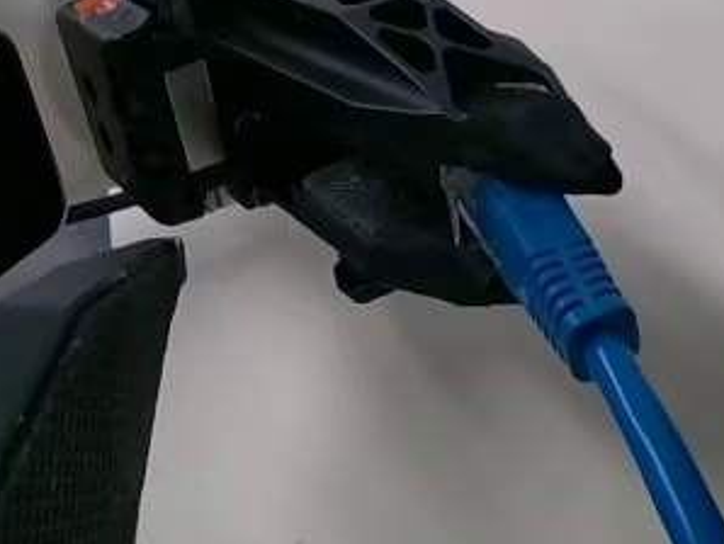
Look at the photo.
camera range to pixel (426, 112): 12.7 centimeters.
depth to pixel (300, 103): 15.0 centimeters.
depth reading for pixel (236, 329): 29.0 centimeters.
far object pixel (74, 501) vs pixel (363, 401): Pixel (363, 401).
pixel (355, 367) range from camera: 25.8 centimeters.
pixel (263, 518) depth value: 24.4 centimeters.
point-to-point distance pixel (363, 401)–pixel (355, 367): 1.1 centimeters.
